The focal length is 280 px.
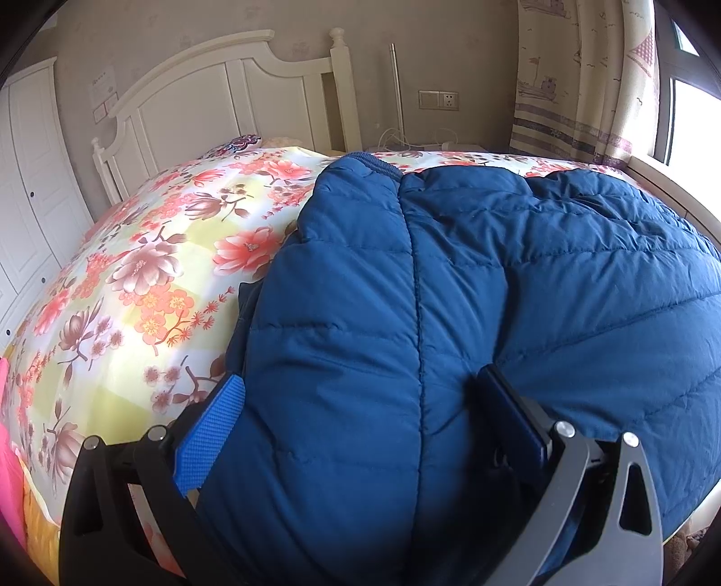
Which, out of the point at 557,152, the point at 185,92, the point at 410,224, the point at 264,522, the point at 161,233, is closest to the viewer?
the point at 264,522

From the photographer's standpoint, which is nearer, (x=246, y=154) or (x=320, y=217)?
(x=320, y=217)

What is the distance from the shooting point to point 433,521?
0.073 metres

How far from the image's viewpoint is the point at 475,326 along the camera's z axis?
11.8 centimetres

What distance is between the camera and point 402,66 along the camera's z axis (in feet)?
2.739

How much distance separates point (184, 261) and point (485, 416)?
0.272m

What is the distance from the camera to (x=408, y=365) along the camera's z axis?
105mm

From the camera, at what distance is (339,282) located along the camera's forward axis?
122 millimetres

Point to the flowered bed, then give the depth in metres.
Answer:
(149, 280), 0.201 metres

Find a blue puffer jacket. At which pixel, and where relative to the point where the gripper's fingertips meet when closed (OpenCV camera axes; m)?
[450,293], offset (0.043, -0.036, -0.006)

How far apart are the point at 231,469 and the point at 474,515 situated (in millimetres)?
95

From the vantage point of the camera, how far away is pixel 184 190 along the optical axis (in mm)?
317

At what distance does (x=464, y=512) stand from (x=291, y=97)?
1268mm

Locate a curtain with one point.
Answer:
[581, 76]

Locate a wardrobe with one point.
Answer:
[27,189]

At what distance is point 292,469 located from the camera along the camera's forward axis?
0.083 metres

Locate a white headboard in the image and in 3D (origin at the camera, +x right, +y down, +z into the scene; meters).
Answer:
(216, 90), at (-0.628, -0.901, 0.849)

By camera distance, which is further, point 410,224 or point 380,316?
point 410,224

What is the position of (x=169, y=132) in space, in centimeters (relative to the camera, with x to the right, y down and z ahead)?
(-93.8, -80.6, 95.2)

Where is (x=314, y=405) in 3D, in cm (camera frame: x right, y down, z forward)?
(-1.6, 4.0, 9.5)

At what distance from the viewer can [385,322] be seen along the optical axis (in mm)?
114

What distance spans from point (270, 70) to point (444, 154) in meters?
0.924
